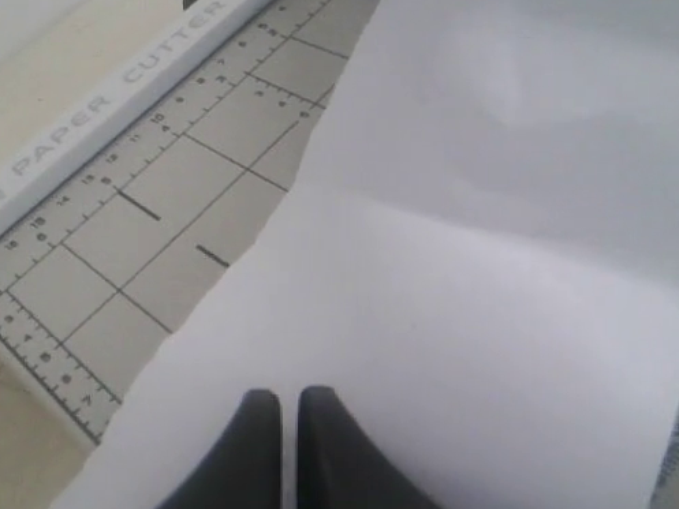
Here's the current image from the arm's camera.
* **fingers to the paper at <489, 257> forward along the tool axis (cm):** 4.2
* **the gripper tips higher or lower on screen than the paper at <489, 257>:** lower
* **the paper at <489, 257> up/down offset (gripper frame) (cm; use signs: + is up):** 2.1
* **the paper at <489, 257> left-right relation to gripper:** right
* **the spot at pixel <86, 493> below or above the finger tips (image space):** below
